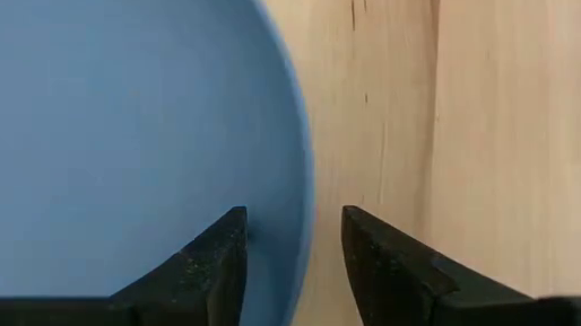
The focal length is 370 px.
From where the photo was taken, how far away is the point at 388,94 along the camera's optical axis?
128 mm

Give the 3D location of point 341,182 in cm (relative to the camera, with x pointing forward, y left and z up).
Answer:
(12.3, -1.7, -0.6)

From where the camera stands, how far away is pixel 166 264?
69 millimetres

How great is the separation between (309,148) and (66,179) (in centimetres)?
8.6

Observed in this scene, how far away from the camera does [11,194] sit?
0.406 ft

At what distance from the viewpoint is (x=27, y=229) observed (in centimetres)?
12.1

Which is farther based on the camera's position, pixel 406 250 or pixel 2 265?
pixel 2 265

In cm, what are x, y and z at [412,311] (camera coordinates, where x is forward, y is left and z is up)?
(6.9, -2.2, -2.7)

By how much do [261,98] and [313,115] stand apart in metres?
0.019

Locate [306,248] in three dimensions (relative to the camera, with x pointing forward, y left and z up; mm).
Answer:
(120, -5, -28)

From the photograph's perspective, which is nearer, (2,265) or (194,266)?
(194,266)

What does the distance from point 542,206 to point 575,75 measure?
0.047 metres

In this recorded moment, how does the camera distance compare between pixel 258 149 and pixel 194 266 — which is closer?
pixel 194 266

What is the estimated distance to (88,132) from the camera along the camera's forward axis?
0.127 meters

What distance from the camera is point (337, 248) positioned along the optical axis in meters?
0.120

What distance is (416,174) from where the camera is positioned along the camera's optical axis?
12.4cm

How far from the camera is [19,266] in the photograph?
11.8 cm

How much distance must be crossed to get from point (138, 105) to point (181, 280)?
8.4 cm

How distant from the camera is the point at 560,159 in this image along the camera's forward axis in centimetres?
12.5

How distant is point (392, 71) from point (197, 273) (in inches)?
3.82

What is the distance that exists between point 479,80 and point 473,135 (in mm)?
20
